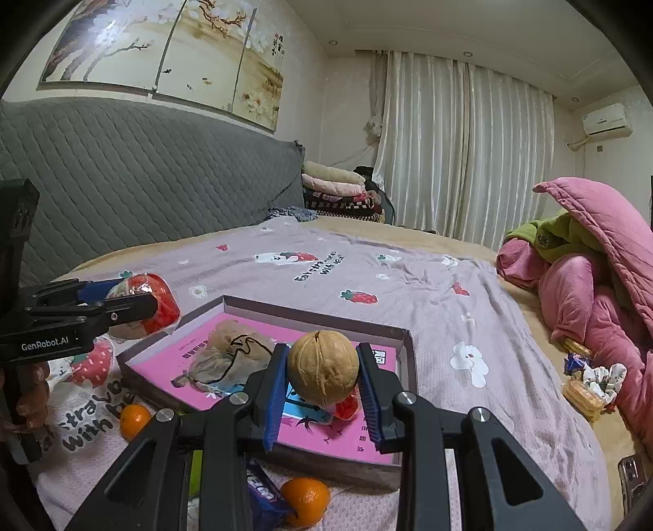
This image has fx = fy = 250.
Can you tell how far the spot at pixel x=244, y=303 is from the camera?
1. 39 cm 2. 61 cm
1.
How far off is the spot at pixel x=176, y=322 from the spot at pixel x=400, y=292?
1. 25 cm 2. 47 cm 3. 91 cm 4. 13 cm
2.
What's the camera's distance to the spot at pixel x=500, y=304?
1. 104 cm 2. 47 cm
2.
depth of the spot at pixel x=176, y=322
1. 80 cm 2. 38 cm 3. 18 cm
3.
